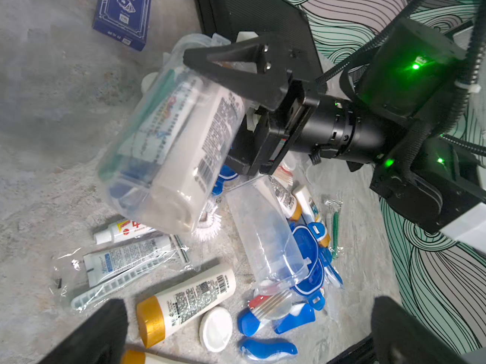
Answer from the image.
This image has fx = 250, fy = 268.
How wide must the gripper open to fit around the white bottle located at (182, 302)? Reply in plain English.

Approximately 0.042 meters.

Work out how long the white bottle located at (182, 302) is. Reply in plain English.

Probably 0.120 meters.

